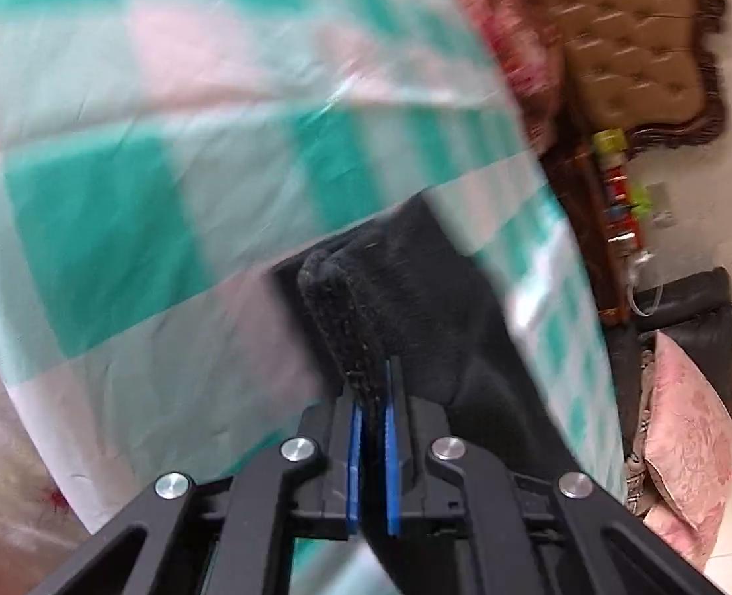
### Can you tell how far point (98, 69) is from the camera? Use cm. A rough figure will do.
10

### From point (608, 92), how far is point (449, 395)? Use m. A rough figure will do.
1.39

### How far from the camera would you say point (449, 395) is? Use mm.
194

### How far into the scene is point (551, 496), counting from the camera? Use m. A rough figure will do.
0.06

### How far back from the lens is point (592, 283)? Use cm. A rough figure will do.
110

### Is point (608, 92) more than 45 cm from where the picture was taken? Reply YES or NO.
YES

